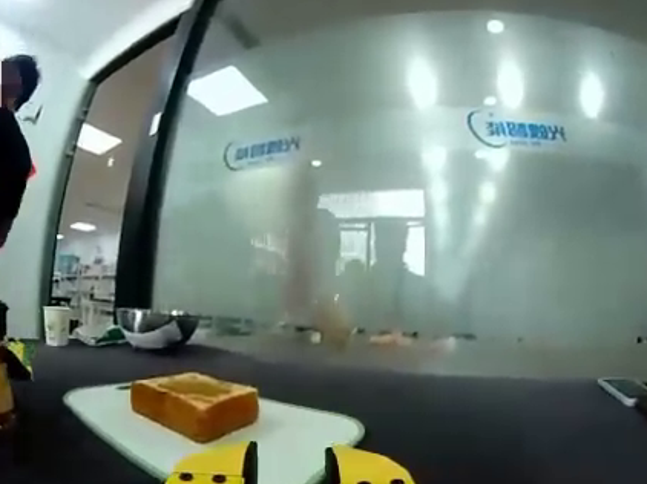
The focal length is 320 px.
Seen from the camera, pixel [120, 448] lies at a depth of 6.7 inches.
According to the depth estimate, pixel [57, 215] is 54.3 inches from the camera.
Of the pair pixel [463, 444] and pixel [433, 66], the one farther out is pixel [433, 66].
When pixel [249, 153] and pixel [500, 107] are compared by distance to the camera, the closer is pixel [500, 107].
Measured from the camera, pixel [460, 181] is 25.9 inches away.
